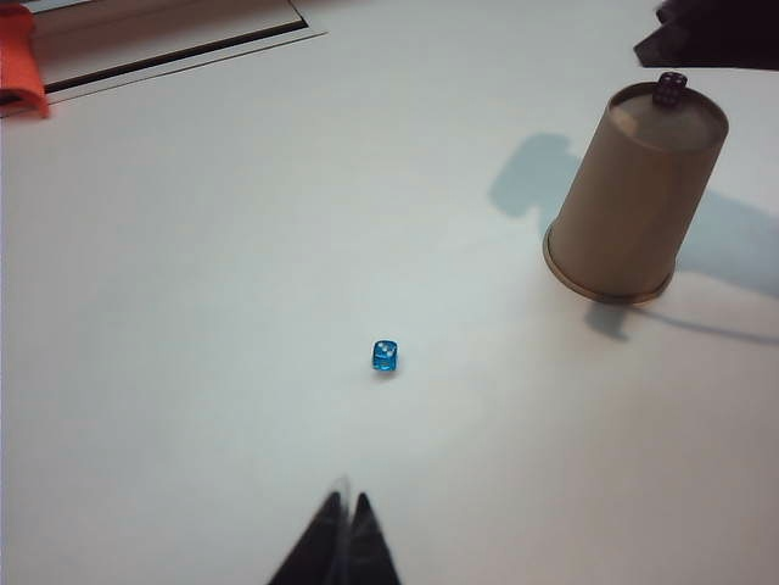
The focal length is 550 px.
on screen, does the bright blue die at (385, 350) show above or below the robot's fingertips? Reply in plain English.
In the camera image, the bright blue die at (385, 350) is above the robot's fingertips.
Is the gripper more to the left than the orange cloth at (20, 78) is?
Nope.
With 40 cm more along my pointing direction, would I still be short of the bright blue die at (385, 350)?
Nope.
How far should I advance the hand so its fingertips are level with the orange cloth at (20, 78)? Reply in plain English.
Depth-wise, along the approach, the orange cloth at (20, 78) lies in front of the fingers by 14.1 in.
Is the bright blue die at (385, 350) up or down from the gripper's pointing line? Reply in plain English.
In the gripper frame, pointing straight at the bright blue die at (385, 350) requires the gripper to move down.
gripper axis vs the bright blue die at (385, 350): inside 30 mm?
Nope.
